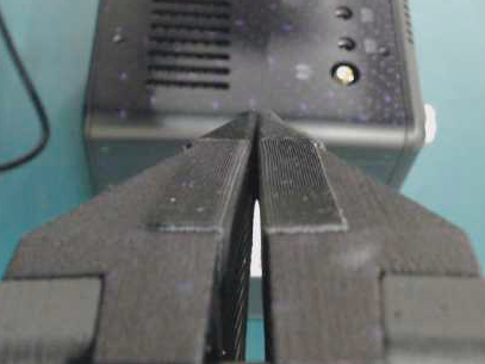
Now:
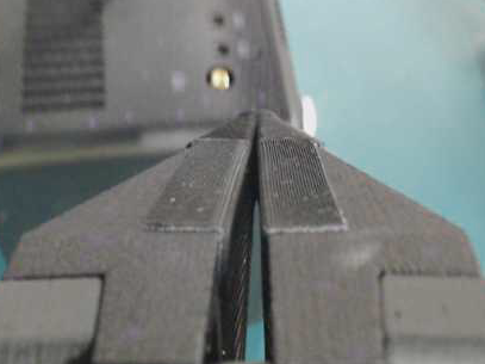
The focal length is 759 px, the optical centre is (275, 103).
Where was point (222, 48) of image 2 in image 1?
[348, 44]
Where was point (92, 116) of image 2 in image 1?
[215, 98]
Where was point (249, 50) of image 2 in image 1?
[376, 49]
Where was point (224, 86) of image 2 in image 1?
[349, 83]
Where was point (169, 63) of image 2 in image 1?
[295, 52]
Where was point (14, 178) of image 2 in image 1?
[130, 150]
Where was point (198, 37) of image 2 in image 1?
[325, 29]
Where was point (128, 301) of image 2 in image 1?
on the gripper
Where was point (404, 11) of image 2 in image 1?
out of view
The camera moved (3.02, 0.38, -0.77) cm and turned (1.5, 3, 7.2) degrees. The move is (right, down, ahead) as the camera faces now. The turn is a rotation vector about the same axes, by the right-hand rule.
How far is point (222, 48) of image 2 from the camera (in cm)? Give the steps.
In image 1: (348, 44)
Lens distortion: small
Corrected for the turn = (348, 44) rotated by (-1.5, -3, -7.2) degrees = (301, 58)
Disparity in x = 301 - 222 = 79 px
Pixels from centre = 301 - 275 = 26 px
Depth = (focal length * move right - pixels from centre * move ahead) / disparity = (759 * 3.02 - 26 * (-0.77)) / 79 = (2292.18 - (-20.02)) / 79 = 2312.2 / 79 = 29.3 cm
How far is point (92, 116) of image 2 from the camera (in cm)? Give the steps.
In image 1: (215, 98)
Lens distortion: small
Corrected for the turn = (215, 98) rotated by (-1.5, -3, -7.2) degrees = (176, 128)
Disparity in x = 176 - 92 = 84 px
Pixels from centre = 176 - 275 = -99 px
Depth = (focal length * move right - pixels from centre * move ahead) / disparity = (759 * 3.02 - (-99) * (-0.77)) / 84 = (2292.18 - 76.23) / 84 = 2215.95 / 84 = 26.4 cm
